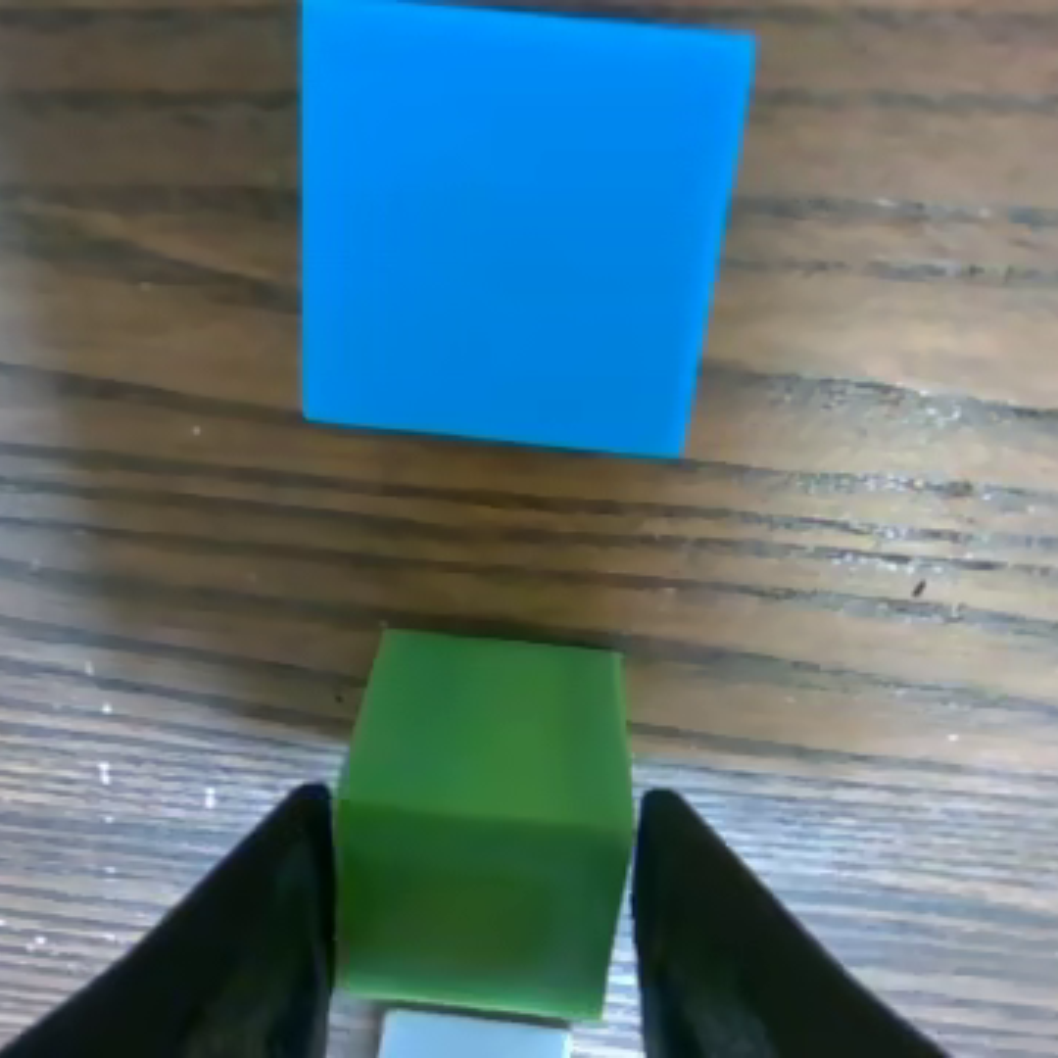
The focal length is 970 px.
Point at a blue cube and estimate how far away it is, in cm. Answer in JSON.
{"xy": [521, 136], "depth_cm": 6.0}
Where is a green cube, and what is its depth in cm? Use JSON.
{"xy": [486, 794], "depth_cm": 8.4}
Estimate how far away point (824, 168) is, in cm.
8.3
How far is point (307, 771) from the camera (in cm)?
11.4
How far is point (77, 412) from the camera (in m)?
0.096
